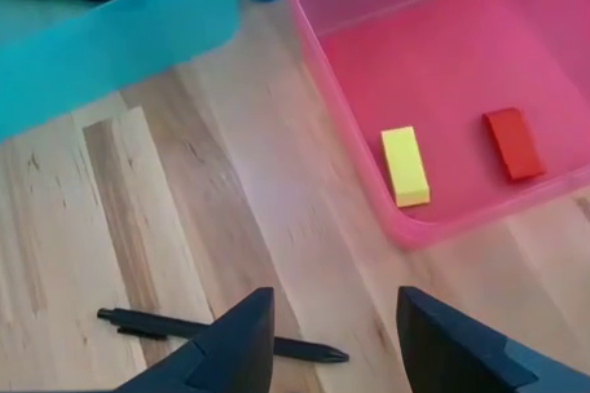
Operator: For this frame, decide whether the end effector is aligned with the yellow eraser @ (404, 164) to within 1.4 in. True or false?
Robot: false
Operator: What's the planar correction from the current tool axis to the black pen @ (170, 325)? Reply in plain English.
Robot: Aligning the claw with the black pen @ (170, 325) in the gripper's own frame takes 3.4 in left and 3.0 in down.
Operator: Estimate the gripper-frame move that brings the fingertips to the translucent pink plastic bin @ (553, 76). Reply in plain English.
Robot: It's 6.1 in right, 2.2 in up and 7.8 in forward.
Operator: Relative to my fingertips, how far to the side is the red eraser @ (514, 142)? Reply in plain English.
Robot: Just about 4.6 in right.
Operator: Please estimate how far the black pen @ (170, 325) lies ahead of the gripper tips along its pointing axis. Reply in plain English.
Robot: 4.2 in ahead.
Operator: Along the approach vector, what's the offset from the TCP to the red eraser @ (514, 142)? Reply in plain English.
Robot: Estimated 6.4 in.
